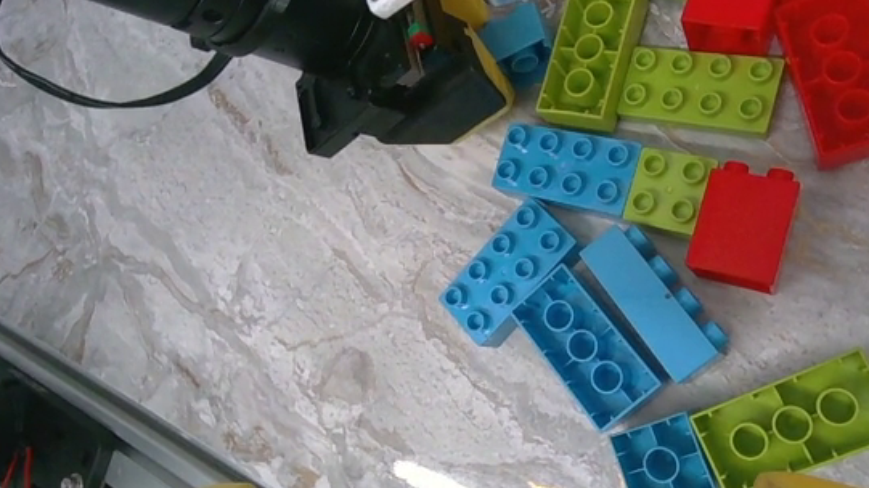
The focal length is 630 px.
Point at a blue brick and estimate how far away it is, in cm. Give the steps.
Position in the image: (609, 378)
Endpoints: (535, 290), (633, 409)
Span in pixels = √((633 − 535)² + (409 − 290)²) = 154 px
Real span ≈ 6.5 cm
Depth = focal length × real span ÷ span in pixels = 630 × 6.5 ÷ 154 = 26.6 cm
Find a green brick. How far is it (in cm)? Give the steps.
Position in the image: (808, 421)
Endpoints: (781, 381), (815, 466)
Span in pixels = √((815 − 781)² + (466 − 381)²) = 92 px
Real span ≈ 3.1 cm
Depth = focal length × real span ÷ span in pixels = 630 × 3.1 ÷ 92 = 21.2 cm
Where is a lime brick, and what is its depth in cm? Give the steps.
Position in the image: (712, 92)
Endpoints: (625, 79), (775, 97)
Span in pixels = √((775 − 625)² + (97 − 79)²) = 151 px
Real span ≈ 6.3 cm
Depth = focal length × real span ÷ span in pixels = 630 × 6.3 ÷ 151 = 26.3 cm
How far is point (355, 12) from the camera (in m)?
0.217
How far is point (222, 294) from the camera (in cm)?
37.5
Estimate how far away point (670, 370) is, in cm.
23.0
